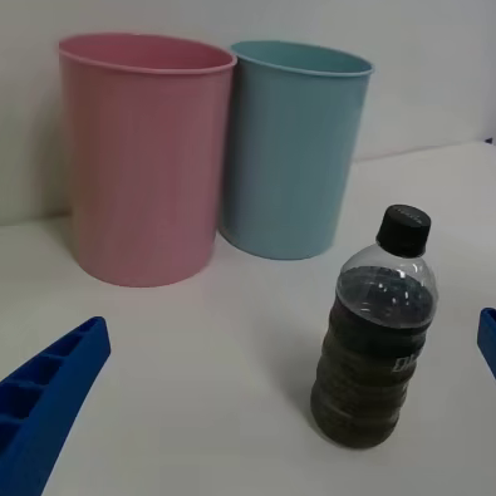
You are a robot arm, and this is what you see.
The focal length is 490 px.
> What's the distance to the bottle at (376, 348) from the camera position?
It's about 0.319 meters away.
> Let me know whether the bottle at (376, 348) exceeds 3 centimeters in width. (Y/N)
Y.
